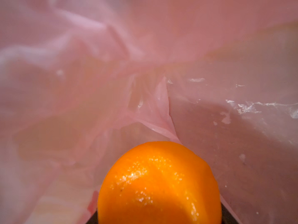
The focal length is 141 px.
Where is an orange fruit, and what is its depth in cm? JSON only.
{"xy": [159, 196], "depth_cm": 6.4}
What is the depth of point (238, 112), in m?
0.169
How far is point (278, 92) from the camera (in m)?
0.158
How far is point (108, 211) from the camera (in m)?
0.067
